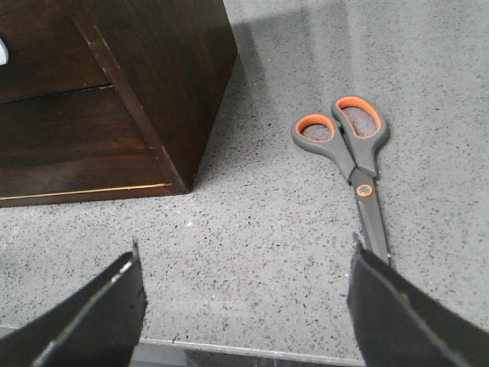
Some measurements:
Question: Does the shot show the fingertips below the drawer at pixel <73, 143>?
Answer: Yes

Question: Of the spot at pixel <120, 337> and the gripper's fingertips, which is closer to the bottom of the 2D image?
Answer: The spot at pixel <120, 337>

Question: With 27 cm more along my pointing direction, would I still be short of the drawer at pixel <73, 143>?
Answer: No

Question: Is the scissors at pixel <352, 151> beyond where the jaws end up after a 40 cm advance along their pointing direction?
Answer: No

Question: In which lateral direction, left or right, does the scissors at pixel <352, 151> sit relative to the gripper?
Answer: right

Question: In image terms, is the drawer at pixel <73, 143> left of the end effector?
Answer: Yes

